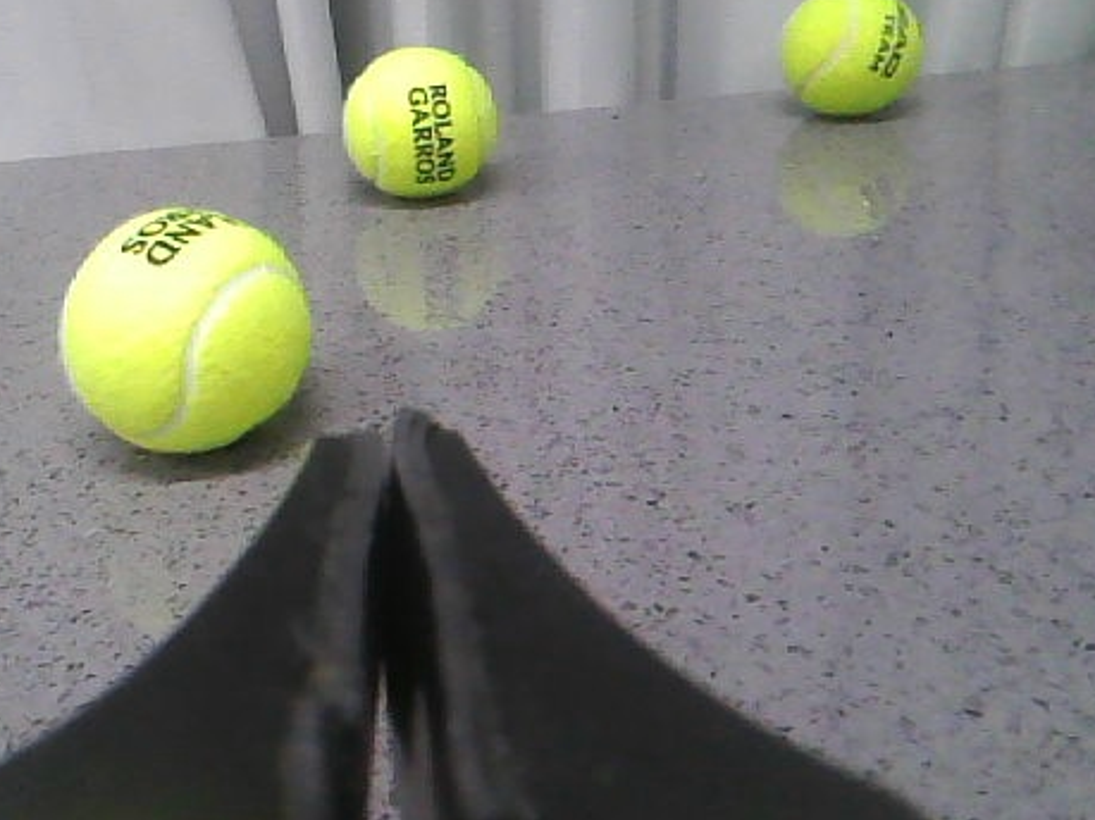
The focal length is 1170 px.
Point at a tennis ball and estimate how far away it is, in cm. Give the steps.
Pixel: (182, 320)
Endpoints: (60, 330), (308, 330)
Apparent span = 308 − 60 = 248 px
True span ≈ 6.7 cm
Depth = focal length × true span / apparent span = 1170 × 6.7 / 248 = 31.6 cm
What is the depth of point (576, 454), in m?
0.317
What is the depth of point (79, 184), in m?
0.605
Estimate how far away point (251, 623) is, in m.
0.079
